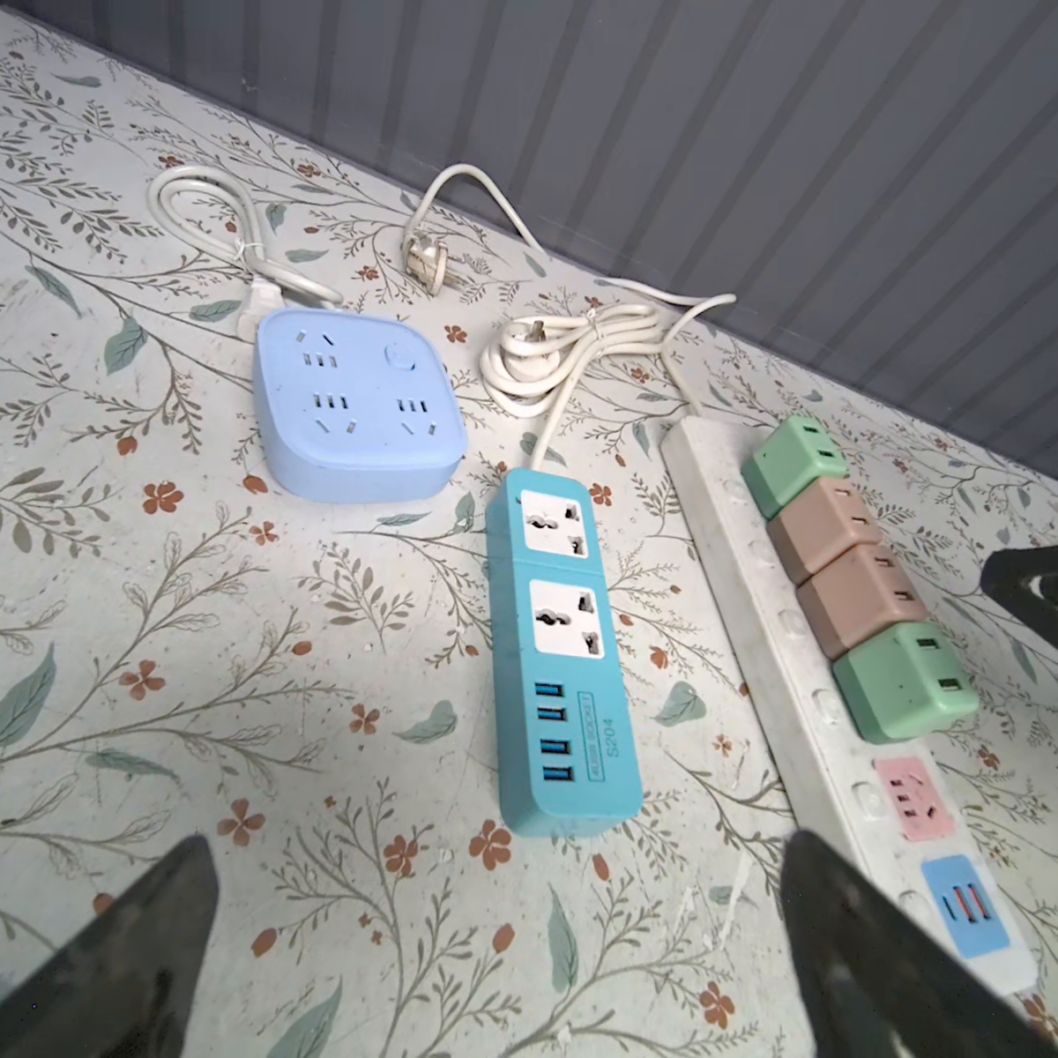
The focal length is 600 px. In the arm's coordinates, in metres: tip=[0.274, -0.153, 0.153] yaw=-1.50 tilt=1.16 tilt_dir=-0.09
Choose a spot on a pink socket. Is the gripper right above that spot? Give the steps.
Pink socket: at (913, 796)
Spot straight below the gripper: (345, 958)
Error right in the picture ≈ 0.257 m
Error up in the picture ≈ 0.061 m
Picture right, in the arm's axes = (cos(yaw), sin(yaw)) = (cos(-1.50), sin(-1.50)) = (0.071, -0.997)
Picture up, in the arm's axes = (-sin(yaw), cos(yaw)) = (0.997, 0.071)
Move = error right × picture right + error up × picture up = 0.257 × (0.071, -0.997) + 0.061 × (0.997, 0.071) = (0.079, -0.252) m
New position = tip + move = (0.274, -0.153) + (0.079, -0.252) = (0.353, -0.405) m
Distance to move = √(0.079² + (-0.252)²) = 0.264 m
Lined up (within 0.02 m)? 0.264 ≥ 0.02, so no
